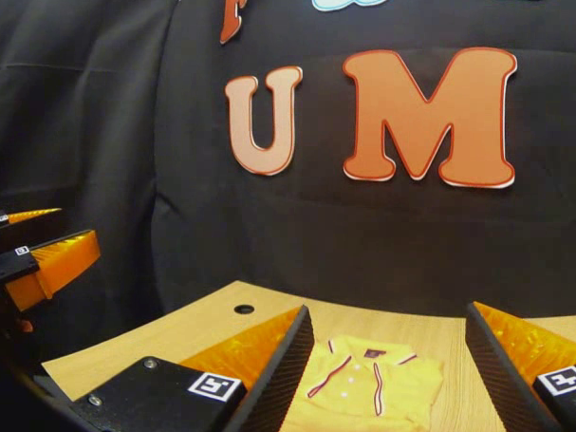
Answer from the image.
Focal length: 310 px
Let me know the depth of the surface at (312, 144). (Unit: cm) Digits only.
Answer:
63.6
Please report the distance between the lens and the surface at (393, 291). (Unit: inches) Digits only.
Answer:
24.1
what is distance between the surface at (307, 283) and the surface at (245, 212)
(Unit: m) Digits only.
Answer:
0.262
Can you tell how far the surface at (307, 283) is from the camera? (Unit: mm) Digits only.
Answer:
740
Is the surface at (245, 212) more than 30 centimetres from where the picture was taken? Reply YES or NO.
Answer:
YES
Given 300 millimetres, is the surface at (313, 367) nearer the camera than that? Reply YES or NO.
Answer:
NO
